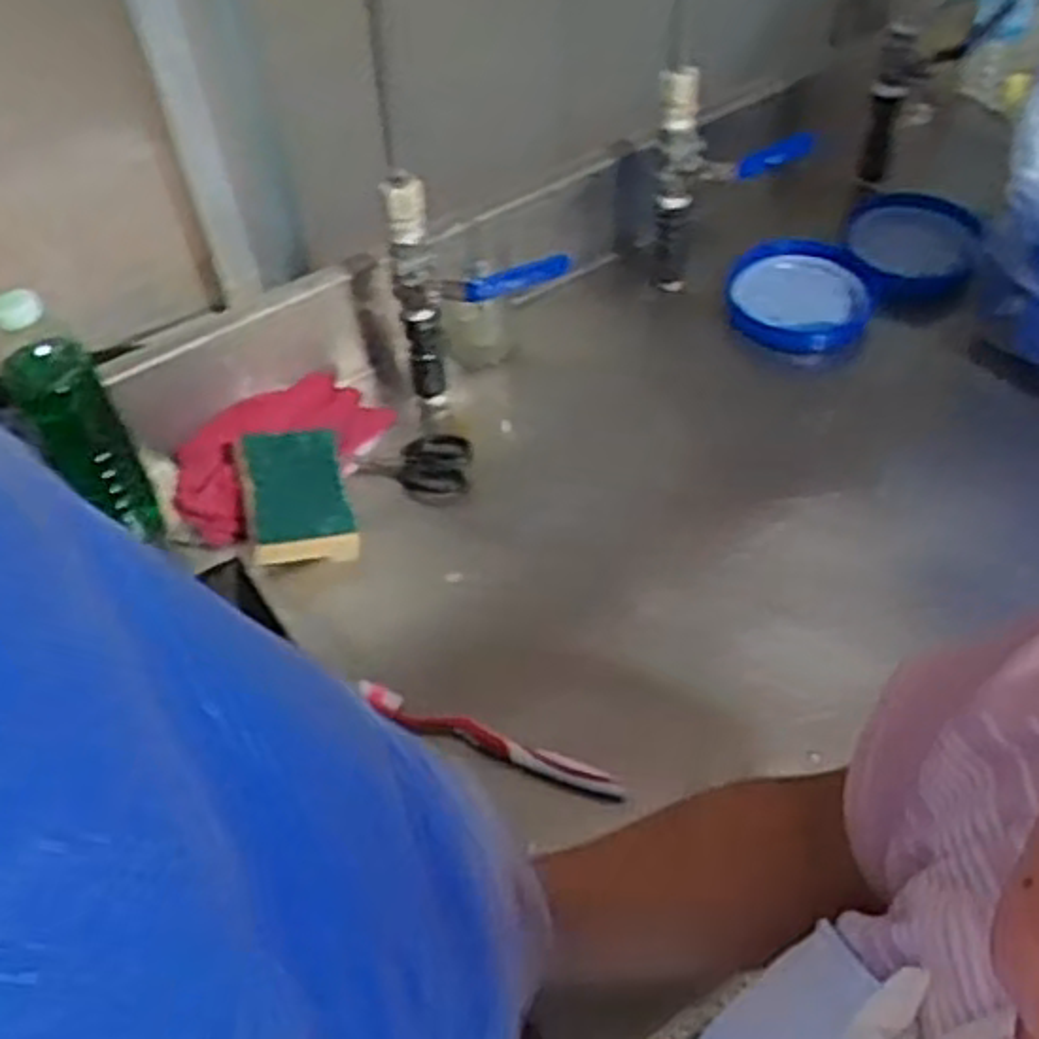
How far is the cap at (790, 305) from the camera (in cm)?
98.0
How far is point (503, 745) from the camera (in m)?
0.705
